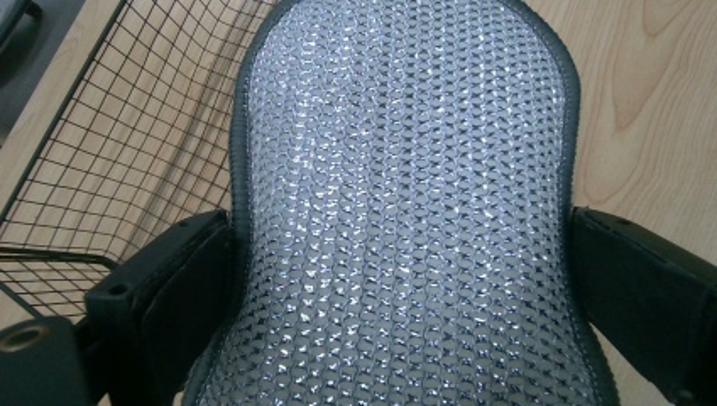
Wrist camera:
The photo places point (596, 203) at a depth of 19 cm.
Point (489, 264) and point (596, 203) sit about 15 cm from each other.
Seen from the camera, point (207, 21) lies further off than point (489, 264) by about 23 cm.
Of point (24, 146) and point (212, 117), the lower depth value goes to point (212, 117).
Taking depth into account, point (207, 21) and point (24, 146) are 22 cm apart.
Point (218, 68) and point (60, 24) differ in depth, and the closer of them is point (218, 68).
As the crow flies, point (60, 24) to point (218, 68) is 154 cm.
